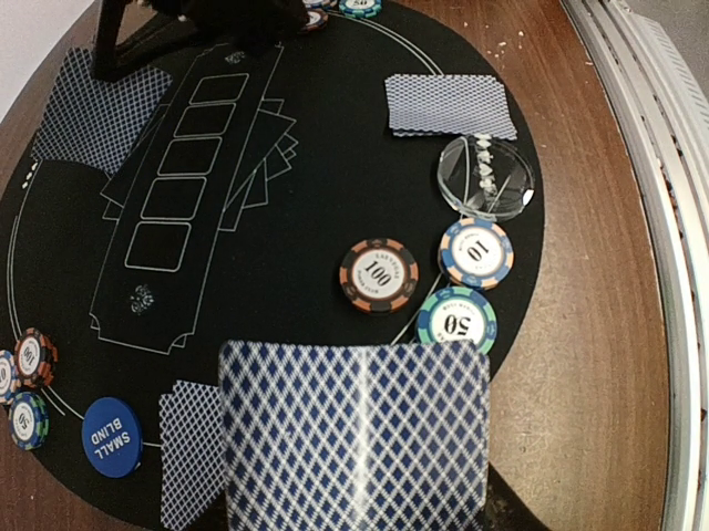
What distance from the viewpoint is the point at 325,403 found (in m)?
0.062

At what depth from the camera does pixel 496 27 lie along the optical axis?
279 millimetres

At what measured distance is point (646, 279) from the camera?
19.1cm

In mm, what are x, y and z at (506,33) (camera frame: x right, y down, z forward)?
(130, -223, 275)

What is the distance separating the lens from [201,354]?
189mm

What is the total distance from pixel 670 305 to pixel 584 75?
0.679 feet

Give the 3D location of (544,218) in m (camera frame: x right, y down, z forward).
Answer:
(0.109, -0.036, 0.207)

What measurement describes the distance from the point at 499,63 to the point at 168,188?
10.73 inches

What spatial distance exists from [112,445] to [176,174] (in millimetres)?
183

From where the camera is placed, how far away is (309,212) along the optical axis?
0.703 ft

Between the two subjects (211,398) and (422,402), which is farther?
(211,398)

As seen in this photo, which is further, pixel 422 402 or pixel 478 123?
pixel 478 123

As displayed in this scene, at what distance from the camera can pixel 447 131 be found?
0.736 feet

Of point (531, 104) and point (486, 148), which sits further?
point (531, 104)

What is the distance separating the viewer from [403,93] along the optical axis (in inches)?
9.50

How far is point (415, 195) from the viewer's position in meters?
0.214

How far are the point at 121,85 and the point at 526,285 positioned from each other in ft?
0.803
